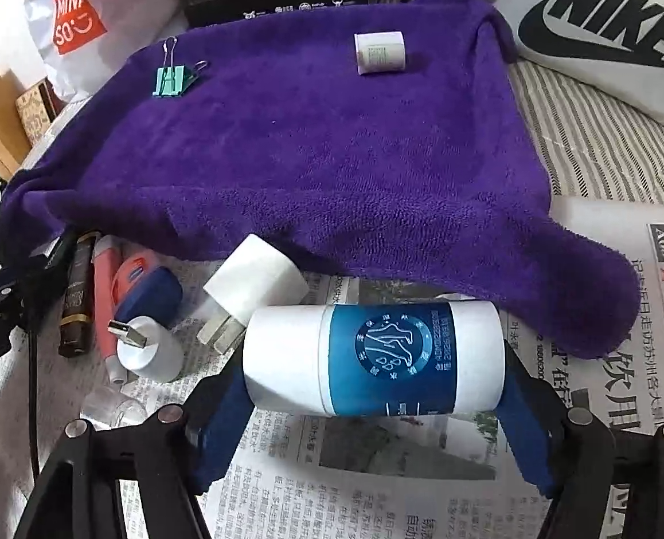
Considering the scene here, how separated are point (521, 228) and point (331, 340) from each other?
66 millimetres

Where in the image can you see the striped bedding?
(653, 166)

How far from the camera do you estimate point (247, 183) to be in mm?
178

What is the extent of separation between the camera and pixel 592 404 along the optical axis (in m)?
0.095

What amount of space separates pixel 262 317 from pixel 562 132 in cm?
19.3

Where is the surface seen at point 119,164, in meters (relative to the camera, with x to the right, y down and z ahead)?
(-0.161, -0.074, 0.221)

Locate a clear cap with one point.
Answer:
(109,406)

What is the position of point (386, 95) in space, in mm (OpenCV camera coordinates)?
(32, -107, 196)

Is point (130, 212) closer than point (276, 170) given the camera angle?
Yes

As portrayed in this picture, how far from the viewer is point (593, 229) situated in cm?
12.7

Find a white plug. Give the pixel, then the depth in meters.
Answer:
(253,284), 0.121 meters

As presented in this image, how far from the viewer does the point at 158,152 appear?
0.214 m

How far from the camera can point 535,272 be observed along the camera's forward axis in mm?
101

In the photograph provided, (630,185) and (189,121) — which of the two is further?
(189,121)

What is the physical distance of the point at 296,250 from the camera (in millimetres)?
135

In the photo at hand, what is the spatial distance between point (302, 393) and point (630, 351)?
0.124 meters

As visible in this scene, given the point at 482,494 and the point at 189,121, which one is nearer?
the point at 482,494

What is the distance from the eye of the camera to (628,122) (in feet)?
0.530

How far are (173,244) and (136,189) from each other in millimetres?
32

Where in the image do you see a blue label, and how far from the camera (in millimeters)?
(385, 354), 91 millimeters

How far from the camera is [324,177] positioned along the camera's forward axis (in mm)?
169
